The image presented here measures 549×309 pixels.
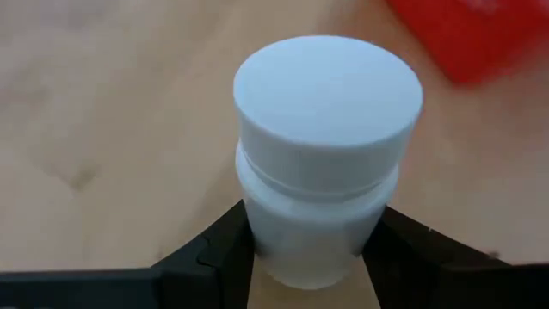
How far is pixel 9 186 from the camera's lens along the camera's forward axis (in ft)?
0.405

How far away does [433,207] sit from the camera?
0.396 feet

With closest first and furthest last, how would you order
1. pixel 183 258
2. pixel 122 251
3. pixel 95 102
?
pixel 183 258 → pixel 122 251 → pixel 95 102

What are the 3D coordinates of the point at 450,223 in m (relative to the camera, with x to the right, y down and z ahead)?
(0.076, 0.030, 0.118)

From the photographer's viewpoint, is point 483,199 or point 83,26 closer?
point 483,199

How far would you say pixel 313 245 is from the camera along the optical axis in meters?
0.065

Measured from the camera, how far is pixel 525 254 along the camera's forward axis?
11.4 centimetres

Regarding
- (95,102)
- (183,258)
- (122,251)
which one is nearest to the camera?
(183,258)

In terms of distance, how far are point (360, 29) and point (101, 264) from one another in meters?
0.173

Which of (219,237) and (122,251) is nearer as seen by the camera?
(219,237)

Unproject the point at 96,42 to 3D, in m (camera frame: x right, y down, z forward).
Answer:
(-0.098, -0.062, 0.154)

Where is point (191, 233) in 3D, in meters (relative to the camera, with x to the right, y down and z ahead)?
(-0.035, 0.033, 0.116)

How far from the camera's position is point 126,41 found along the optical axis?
0.155m

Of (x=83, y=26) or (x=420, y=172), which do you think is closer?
(x=420, y=172)

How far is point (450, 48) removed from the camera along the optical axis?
124 mm

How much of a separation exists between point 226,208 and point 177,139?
4.2 centimetres

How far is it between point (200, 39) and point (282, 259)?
0.130 m

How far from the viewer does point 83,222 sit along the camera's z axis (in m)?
0.118

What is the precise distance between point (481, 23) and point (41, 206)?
19.6 cm

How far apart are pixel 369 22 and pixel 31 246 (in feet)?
0.650

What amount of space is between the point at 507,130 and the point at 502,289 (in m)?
0.127

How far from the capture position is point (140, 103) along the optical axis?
5.50 inches

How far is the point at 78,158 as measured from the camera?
129 mm
